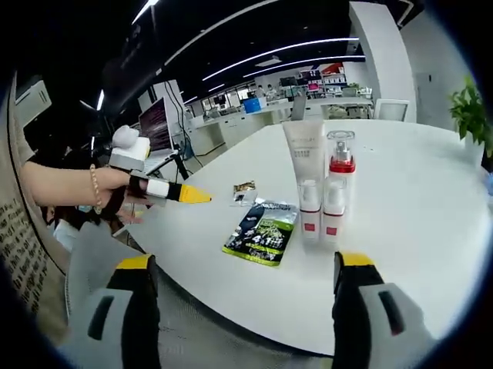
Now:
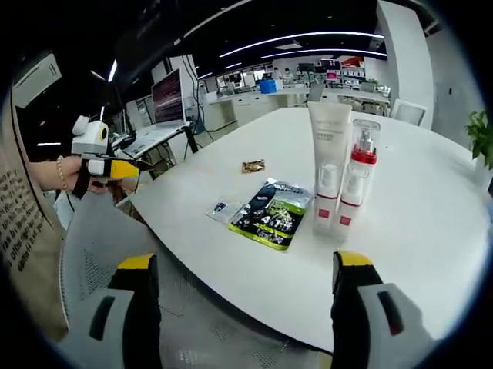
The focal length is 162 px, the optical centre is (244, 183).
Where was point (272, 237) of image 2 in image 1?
[264, 255]
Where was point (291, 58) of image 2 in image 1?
[272, 74]
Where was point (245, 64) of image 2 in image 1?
[228, 84]
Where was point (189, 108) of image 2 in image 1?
[177, 133]
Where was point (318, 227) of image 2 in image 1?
[306, 241]
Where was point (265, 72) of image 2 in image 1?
[248, 91]
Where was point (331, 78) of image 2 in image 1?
[313, 89]
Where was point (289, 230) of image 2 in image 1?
[279, 246]
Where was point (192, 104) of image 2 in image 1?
[180, 130]
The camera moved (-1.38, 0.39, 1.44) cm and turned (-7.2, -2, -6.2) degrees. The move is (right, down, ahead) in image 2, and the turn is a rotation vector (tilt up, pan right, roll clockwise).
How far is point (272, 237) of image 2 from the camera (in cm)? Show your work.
Same point in image 1: (264, 255)
Lens distortion: too large to triangulate
Estimated depth ~ 24.6 cm
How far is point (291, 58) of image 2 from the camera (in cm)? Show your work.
Same point in image 1: (272, 74)
Lens distortion: too large to triangulate
Estimated depth ~ 416.7 cm
